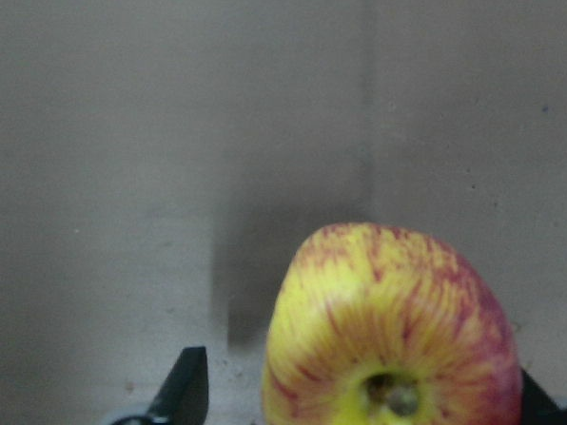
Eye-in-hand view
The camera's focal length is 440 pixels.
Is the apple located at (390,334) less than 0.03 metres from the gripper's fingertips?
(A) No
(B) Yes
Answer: (A)
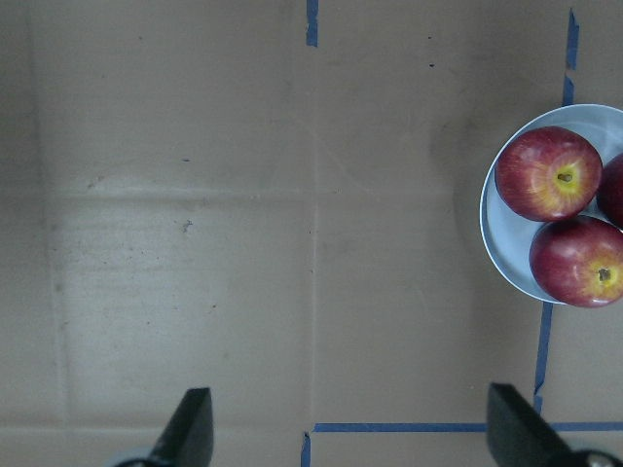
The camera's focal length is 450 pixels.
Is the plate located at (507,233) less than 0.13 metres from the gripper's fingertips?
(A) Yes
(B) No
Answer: (B)
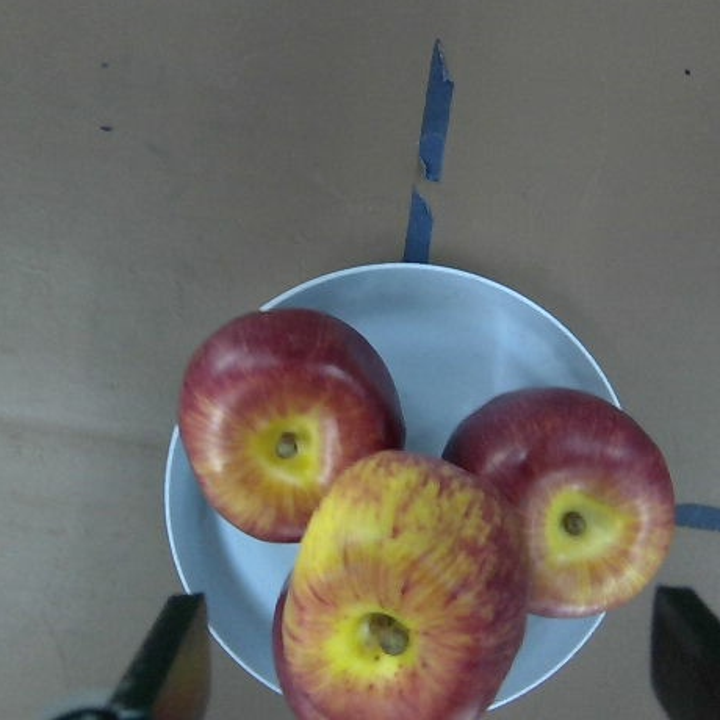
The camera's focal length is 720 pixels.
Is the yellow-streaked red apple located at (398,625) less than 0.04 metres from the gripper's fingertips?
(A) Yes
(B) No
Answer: (A)
